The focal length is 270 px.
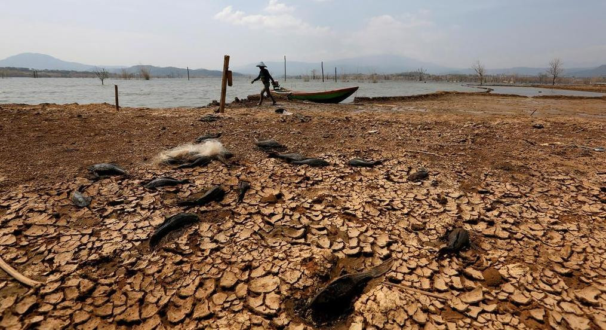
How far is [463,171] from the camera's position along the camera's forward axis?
15.9 feet

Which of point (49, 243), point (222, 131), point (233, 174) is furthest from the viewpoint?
point (222, 131)

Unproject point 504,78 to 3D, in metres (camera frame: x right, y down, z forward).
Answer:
(50.26, -21.55, 67.31)

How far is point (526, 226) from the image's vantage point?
327 cm

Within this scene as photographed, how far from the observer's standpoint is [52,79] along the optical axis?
5897 cm

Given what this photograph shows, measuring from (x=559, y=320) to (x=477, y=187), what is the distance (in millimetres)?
2450

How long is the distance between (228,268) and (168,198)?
1.75 metres

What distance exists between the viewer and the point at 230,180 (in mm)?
4348

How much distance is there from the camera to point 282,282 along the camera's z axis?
2473mm

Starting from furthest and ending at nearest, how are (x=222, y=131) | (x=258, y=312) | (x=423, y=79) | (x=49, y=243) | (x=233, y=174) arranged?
(x=423, y=79)
(x=222, y=131)
(x=233, y=174)
(x=49, y=243)
(x=258, y=312)

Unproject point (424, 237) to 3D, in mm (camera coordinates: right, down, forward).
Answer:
(1406, 838, 3111)

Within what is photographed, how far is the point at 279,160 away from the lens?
208 inches

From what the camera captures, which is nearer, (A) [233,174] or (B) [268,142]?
(A) [233,174]

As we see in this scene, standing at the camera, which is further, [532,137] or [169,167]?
[532,137]

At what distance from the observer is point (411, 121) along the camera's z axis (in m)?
9.15

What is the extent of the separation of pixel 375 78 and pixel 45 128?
70.6 meters

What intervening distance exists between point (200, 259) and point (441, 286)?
2316 millimetres

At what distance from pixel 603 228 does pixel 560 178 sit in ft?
5.17

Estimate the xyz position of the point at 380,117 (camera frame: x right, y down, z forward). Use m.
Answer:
(2.89, -1.77, 10.02)

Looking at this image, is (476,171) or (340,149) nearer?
(476,171)

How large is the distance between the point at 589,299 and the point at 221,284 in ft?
10.3

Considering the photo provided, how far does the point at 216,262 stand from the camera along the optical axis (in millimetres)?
2701

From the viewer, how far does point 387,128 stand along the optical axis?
791 centimetres
